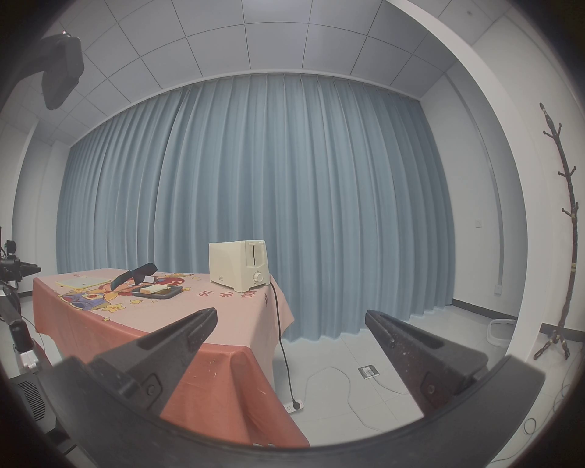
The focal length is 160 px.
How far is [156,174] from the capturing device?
47.13 inches

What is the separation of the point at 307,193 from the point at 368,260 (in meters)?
0.796

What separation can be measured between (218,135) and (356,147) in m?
1.338

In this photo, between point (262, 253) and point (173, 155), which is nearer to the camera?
point (262, 253)

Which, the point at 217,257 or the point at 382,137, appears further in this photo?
the point at 382,137

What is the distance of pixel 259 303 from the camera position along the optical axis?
0.381m

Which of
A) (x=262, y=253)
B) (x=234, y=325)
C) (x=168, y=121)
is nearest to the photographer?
(x=234, y=325)

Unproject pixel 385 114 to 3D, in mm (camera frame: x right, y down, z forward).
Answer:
(1061, -1362, 1386)

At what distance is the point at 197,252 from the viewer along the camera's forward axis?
1214 mm

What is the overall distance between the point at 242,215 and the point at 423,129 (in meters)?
2.391

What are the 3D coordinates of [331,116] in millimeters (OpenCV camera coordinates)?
(399, -1191, 1364)

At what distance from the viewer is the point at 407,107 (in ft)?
4.753

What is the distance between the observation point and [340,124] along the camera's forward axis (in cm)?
136.1

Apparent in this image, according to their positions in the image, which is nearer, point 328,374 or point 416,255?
point 328,374

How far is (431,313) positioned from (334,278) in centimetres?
135.8

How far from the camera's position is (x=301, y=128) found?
4.375 ft

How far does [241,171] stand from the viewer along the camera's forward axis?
1.269 meters

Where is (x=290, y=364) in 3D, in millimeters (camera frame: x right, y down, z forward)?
(-13, 969, 981)

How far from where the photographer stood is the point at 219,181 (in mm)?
1252

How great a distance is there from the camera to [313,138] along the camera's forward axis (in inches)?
52.76

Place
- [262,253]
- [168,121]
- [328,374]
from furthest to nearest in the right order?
[168,121] > [328,374] > [262,253]

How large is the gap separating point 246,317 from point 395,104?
8.270 feet

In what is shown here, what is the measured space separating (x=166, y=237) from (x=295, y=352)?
1.499 meters
